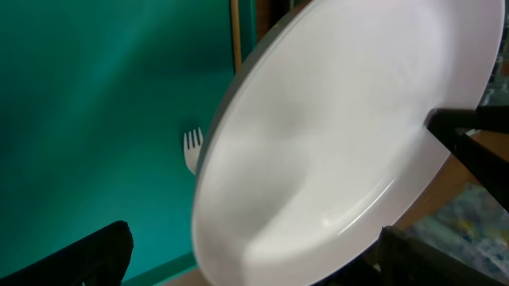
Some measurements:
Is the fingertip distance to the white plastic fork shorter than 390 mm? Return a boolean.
true
